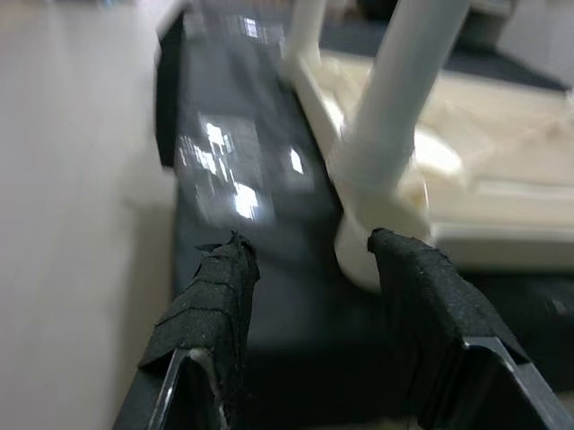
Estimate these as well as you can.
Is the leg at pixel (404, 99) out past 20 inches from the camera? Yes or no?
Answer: No.
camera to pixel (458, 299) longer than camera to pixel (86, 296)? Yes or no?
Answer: No.
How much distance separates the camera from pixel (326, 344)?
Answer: Approx. 6.7 inches.
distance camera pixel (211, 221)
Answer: Approx. 8.6 inches.
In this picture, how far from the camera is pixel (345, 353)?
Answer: Approx. 6.8 inches.
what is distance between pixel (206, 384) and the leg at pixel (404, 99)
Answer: Approx. 7.3 inches.
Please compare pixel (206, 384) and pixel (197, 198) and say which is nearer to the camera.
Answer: Pixel (206, 384).
